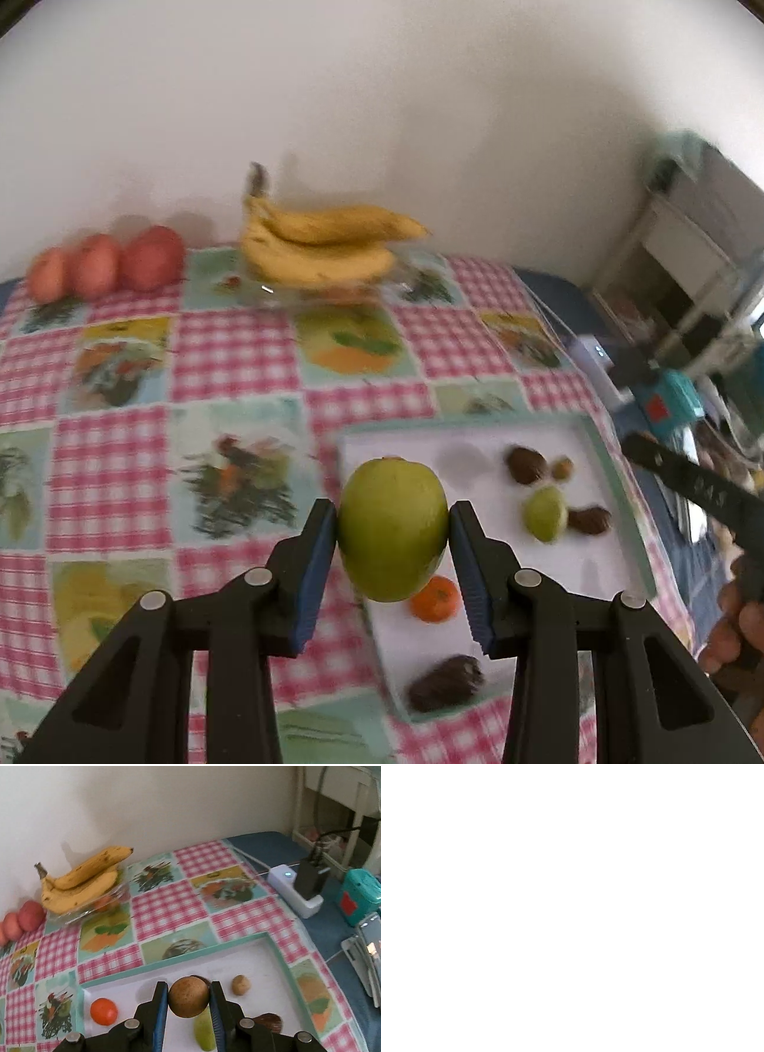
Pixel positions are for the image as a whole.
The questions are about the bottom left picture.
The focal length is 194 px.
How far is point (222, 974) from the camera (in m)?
0.258
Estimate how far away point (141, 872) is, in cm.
42.5
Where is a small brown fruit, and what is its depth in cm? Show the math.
Pixel: (241, 984)
Edge pixels: (232, 992), (247, 978)
Apparent span = √((247 − 232)² + (992 − 978)²) = 21 px
True span ≈ 2.5 cm
Distance from the camera = focal length × true span ÷ apparent span = 194 × 2.5 ÷ 21 = 23.1 cm
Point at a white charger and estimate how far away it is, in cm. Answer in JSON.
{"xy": [294, 893], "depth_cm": 28.9}
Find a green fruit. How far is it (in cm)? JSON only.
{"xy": [205, 1031], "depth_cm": 18.9}
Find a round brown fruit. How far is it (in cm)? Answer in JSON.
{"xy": [188, 996], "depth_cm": 10.2}
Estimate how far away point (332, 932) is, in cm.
26.5
